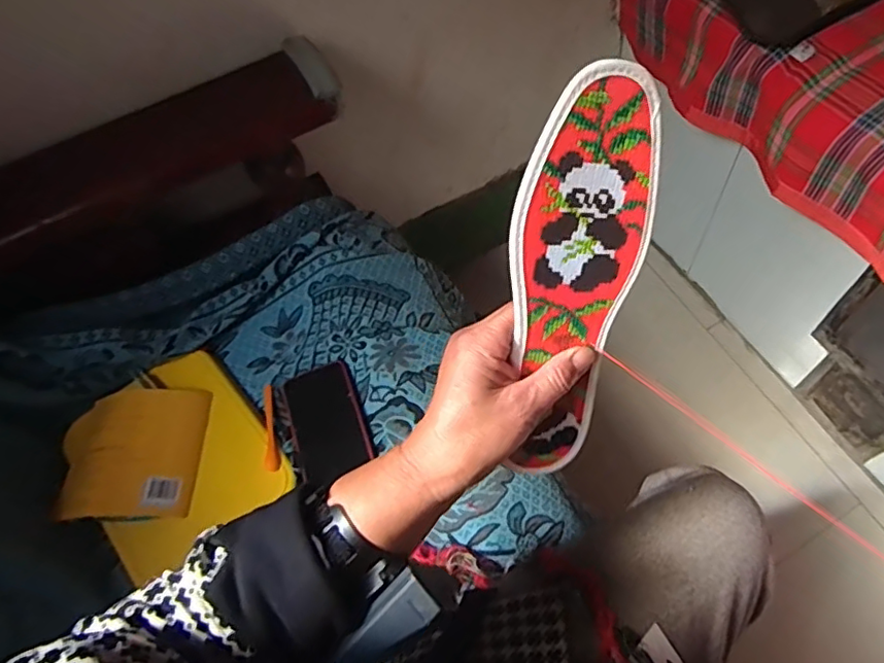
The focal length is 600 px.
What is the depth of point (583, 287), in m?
0.32
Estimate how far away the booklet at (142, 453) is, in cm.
64.6
